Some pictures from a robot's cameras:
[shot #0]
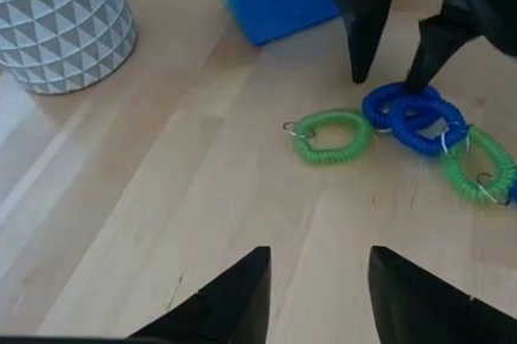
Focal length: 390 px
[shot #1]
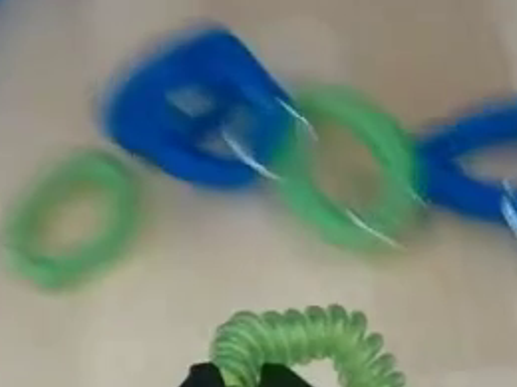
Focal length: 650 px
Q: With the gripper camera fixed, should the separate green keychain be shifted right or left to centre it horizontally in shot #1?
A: Right.
